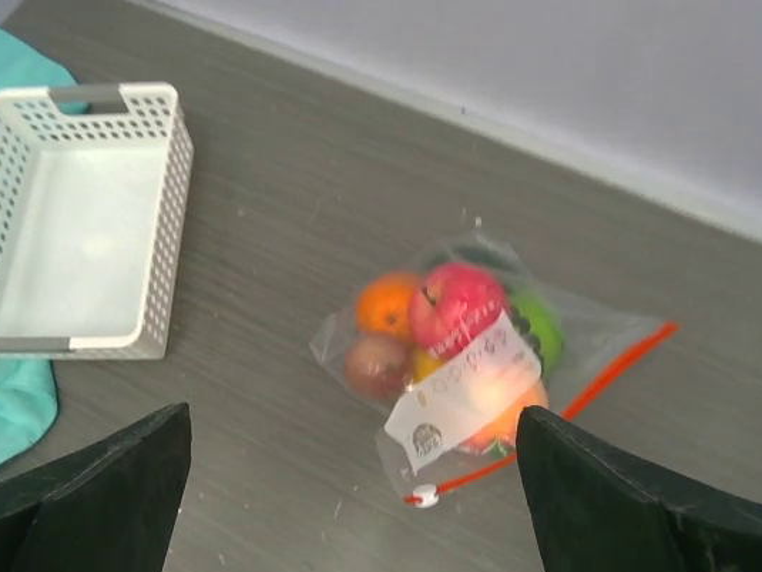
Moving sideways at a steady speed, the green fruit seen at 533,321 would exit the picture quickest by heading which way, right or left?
right
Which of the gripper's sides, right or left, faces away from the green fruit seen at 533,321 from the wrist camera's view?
left
